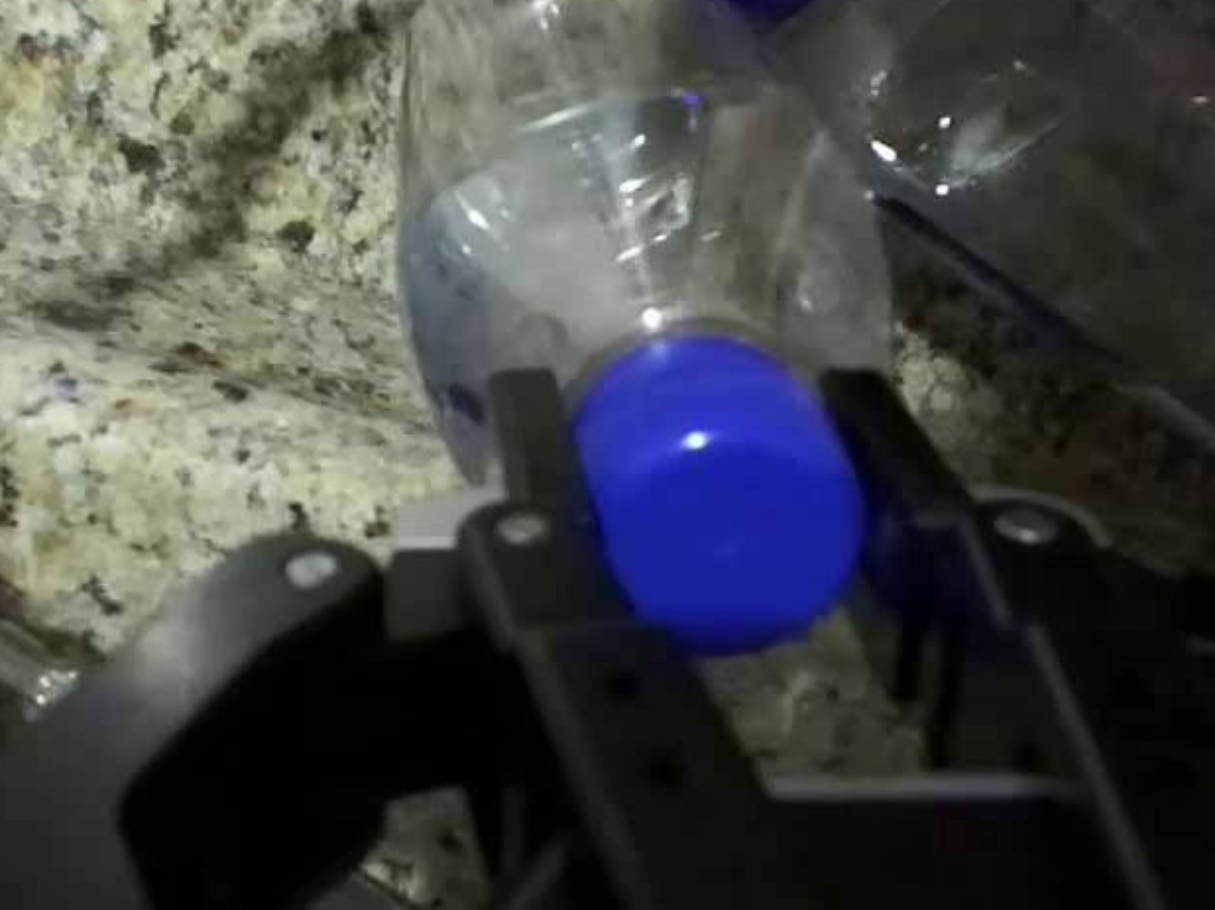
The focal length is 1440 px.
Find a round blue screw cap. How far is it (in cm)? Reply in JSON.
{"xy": [722, 476], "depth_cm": 14.0}
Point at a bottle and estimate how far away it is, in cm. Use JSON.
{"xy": [636, 240], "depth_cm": 17.2}
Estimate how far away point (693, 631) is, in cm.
14.4
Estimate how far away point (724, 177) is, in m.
0.176
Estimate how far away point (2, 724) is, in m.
0.196
